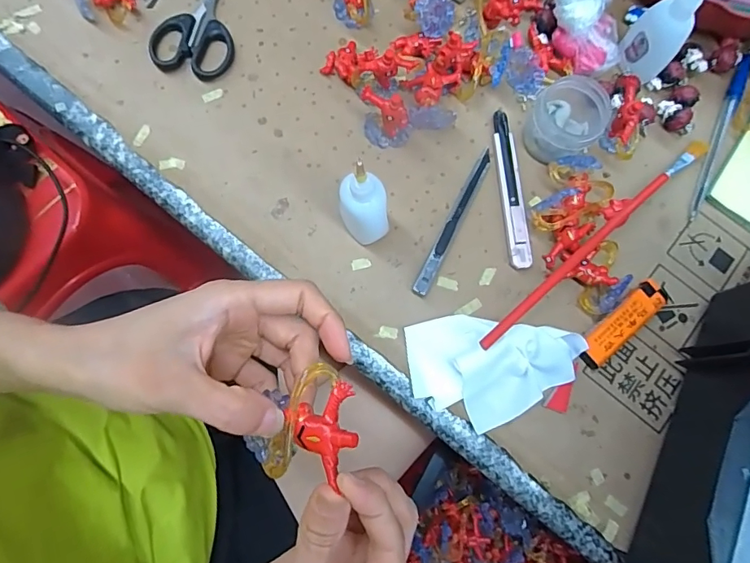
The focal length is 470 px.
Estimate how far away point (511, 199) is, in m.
0.366
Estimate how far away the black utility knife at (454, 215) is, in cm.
36.4
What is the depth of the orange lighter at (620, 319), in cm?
35.2
